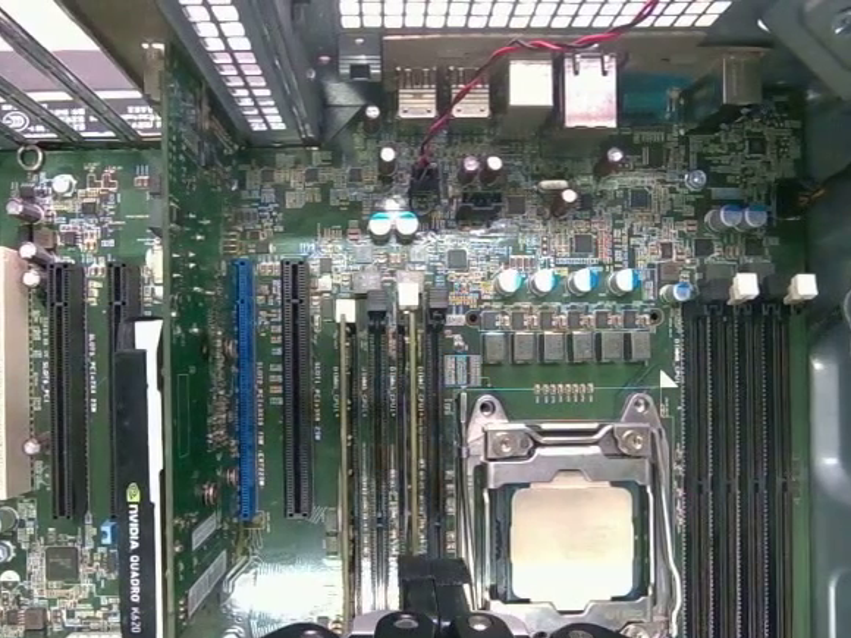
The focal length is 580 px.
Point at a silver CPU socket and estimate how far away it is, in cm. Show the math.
Pixel: (567, 528)
Edges: (459, 520), (669, 518)
Size in the image = sqrt((669 - 459)**2 + (520 - 518)**2) = 210 px
True size ~ 7.5 cm
Distance = focal length * true size / size in the image = 580 * 7.5 / 210 = 20.7 cm
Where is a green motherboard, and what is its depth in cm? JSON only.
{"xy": [589, 250], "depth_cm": 21.0}
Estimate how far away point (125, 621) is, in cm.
14.0
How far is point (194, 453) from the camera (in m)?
0.153
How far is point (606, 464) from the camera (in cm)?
20.4
